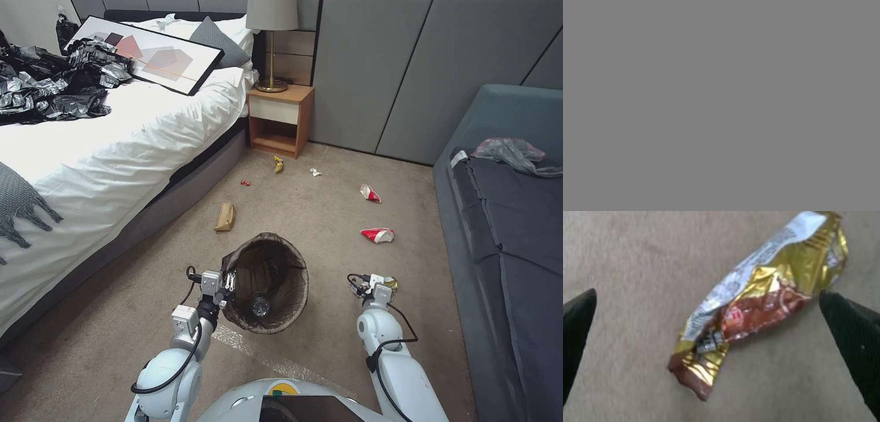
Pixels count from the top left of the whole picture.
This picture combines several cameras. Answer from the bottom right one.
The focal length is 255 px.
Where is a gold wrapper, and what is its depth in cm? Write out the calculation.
Position in the image: (761, 300)
Opposite edges: (674, 374), (840, 224)
Apparent span = sqrt((840 - 674)^2 + (374 - 224)^2) = 224 px
Real span: about 21.3 cm
Depth = focal length * real span / apparent span = 255 * 21.3 / 224 = 24.2 cm
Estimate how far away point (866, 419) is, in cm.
24.0
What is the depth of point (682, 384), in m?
0.237
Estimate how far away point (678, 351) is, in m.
0.244
